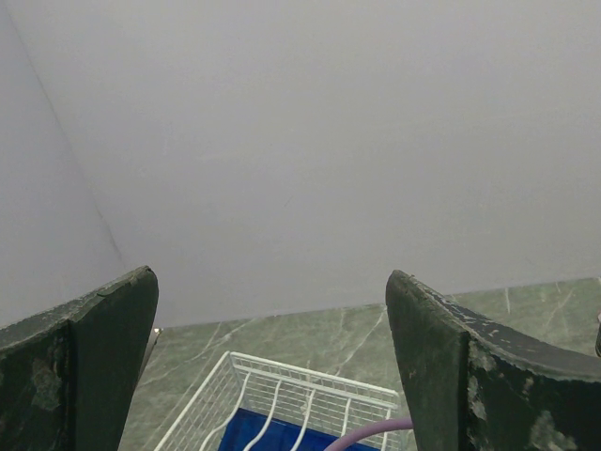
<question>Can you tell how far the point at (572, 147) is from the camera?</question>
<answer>60.3 cm</answer>
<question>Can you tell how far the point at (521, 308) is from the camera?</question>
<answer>65.9 cm</answer>
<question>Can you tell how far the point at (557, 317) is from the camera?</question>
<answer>63.1 cm</answer>
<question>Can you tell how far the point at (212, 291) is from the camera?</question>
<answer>73.9 cm</answer>
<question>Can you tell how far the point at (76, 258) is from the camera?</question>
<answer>59.4 cm</answer>
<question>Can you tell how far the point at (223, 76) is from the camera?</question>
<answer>57.2 cm</answer>
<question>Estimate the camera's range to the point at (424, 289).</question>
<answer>12.0 cm</answer>
